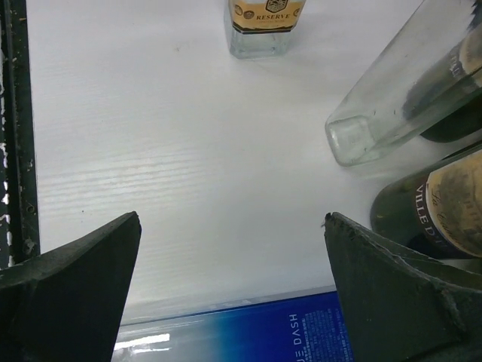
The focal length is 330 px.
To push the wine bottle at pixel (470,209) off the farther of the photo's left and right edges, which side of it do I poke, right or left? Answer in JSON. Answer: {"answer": "right"}
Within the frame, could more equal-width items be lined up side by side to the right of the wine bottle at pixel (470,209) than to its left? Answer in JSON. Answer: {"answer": "no"}
